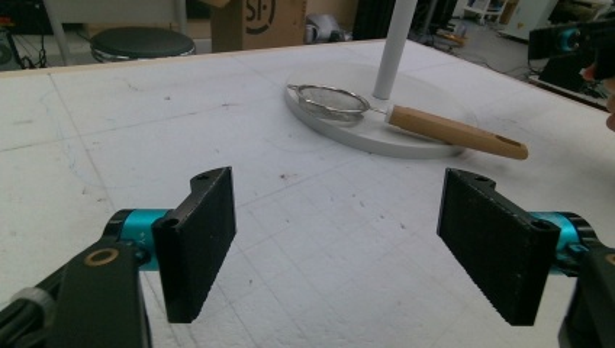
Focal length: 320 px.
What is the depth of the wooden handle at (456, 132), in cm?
27.3
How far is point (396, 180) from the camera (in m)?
0.25
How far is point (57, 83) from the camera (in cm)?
29.3
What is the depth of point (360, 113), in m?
0.30
